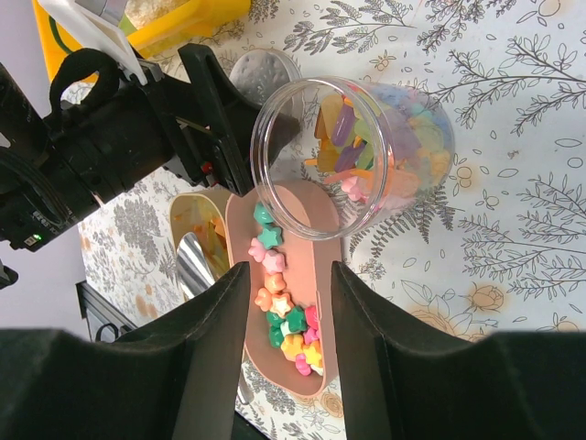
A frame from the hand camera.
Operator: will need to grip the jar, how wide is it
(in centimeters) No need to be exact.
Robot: about 8 cm
